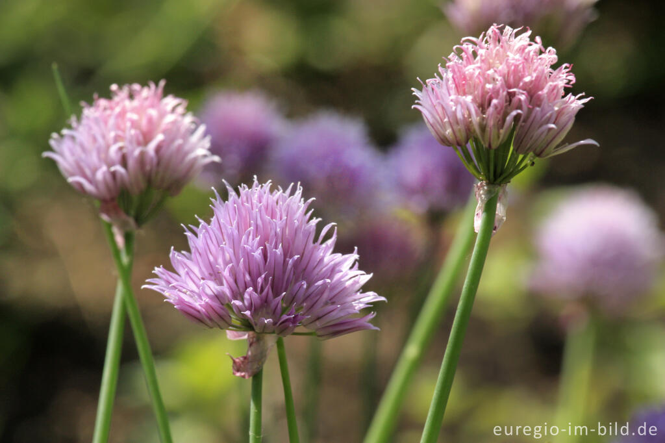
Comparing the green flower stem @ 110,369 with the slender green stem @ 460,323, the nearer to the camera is the slender green stem.
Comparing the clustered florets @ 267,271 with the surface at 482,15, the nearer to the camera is the clustered florets @ 267,271.
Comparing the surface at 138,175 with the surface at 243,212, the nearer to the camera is the surface at 243,212.
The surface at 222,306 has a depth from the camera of 15.4 cm.
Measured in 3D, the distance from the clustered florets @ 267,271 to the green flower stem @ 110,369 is 3.9 cm.
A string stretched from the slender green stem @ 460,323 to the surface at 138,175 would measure 7.0 cm.
